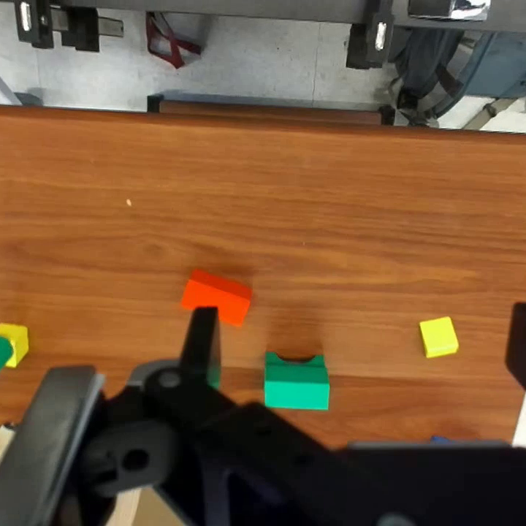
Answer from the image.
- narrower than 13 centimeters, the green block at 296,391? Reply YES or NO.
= YES
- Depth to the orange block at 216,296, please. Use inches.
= 19.7
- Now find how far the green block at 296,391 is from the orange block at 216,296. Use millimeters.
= 115
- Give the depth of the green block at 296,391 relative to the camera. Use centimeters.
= 49.4
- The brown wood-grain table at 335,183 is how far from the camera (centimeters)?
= 48.1
